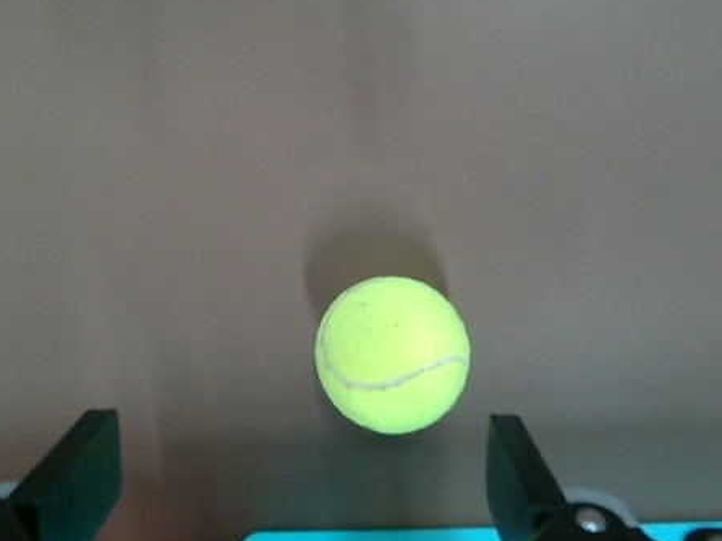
Q1. Compute the distance from the fingertips to the tennis ball.
A1. ~3.4 inches

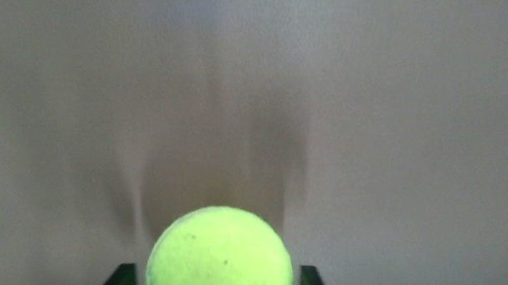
Q2. Compute the distance from the fingertips to the tennis ball.
A2. ~1.6 inches

